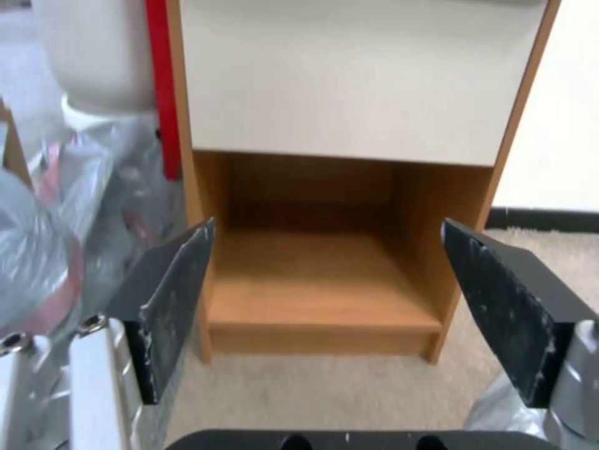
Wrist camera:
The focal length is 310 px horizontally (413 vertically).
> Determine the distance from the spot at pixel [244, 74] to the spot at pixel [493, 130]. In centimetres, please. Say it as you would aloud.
twenty-nine centimetres
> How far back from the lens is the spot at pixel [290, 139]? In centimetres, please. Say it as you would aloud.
thirty-five centimetres
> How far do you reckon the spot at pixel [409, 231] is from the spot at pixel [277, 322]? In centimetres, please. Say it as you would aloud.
thirty-two centimetres
